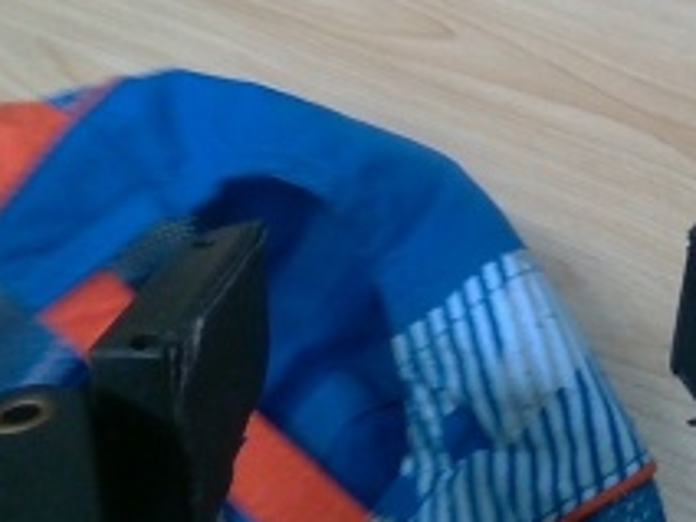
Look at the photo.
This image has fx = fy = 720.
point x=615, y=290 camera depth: 0.168 m
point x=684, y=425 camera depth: 0.150 m
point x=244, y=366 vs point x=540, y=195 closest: point x=244, y=366
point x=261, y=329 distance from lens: 0.099 m
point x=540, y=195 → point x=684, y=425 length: 0.067 m
